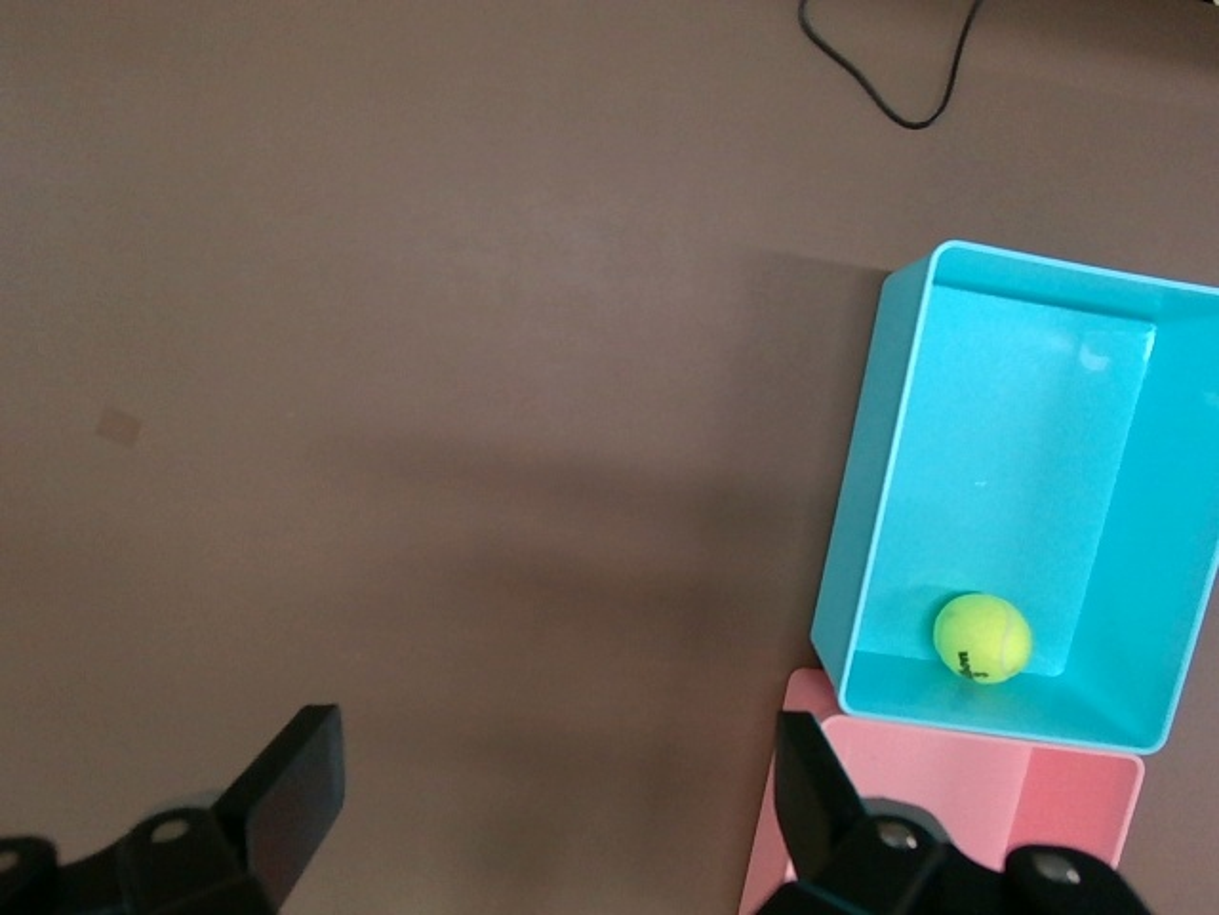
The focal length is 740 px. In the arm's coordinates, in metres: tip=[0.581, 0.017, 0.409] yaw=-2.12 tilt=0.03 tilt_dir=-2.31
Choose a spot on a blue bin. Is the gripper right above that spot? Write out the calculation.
Blue bin: at (858, 551)
Spot straight below the gripper: (579, 474)
Gap right in the image ≈ 0.197 m
Gap up in the image ≈ -0.050 m
Image right, in the arm's axes = (cos(yaw), sin(yaw)) = (cos(-2.12), sin(-2.12)) = (-0.522, -0.853)
Image up, in the arm's axes = (-sin(yaw), cos(yaw)) = (0.853, -0.522)
Move = gap right · image right + gap up · image up = 0.197 · (-0.522, -0.853) + (-0.050) · (0.853, -0.522) = (-0.145, -0.142) m
Target = tip + move = (0.581, 0.017) + (-0.145, -0.142) = (0.436, -0.125) m
Distance to move = √((-0.145)² + (-0.142)²) = 0.203 m
Lined up (within 0.02 m)? 0.203 ≥ 0.02, so no
